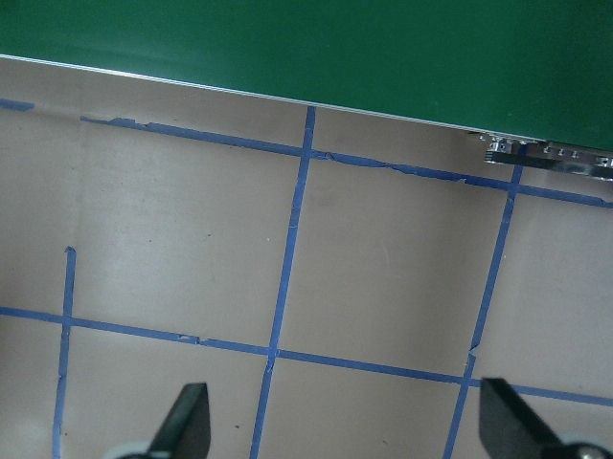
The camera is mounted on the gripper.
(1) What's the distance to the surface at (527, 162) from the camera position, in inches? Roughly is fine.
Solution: 18 in
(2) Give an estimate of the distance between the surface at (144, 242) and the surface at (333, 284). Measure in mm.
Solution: 225 mm
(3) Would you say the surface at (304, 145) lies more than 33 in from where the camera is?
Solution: no
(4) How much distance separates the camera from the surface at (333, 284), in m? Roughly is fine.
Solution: 0.52 m
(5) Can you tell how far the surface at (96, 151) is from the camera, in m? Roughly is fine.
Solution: 0.50 m
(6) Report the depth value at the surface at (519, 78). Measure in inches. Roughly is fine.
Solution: 16 in
